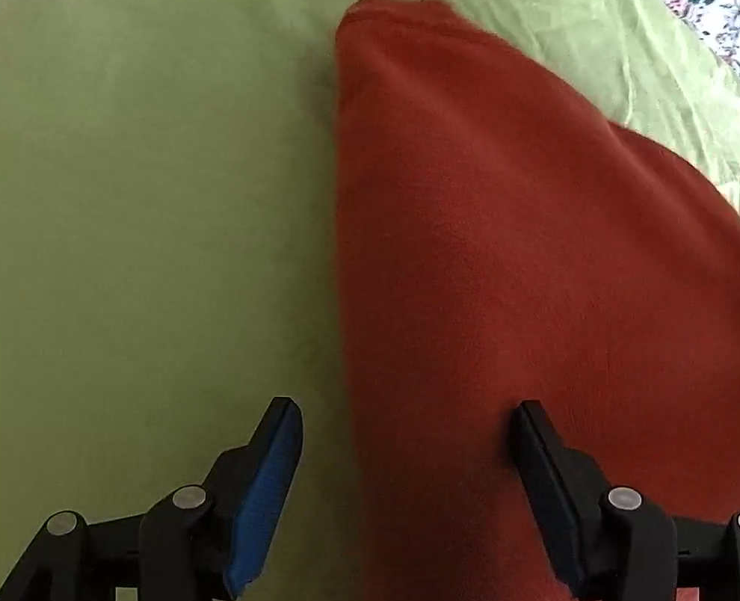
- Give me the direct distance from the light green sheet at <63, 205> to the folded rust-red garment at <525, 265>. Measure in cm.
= 16.1
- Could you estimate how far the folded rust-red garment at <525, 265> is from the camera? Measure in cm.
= 13.1
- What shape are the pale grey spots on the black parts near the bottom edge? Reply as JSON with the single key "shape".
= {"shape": "round"}
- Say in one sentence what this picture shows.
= A two-fingered gripper is held over a piece of rust-red cloth lying on a green sheet.
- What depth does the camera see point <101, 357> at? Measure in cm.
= 13.1
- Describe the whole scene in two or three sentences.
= A rust-red piece of soft fabric lies across the right side of a green sheet, which looks brighter toward the top right. A bit of multicoloured patterned fabric shows in the top right corner. Two black gripper fingers reach in from the bottom, the left one with a blue inner face.
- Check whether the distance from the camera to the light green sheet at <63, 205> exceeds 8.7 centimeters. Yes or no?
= Yes.
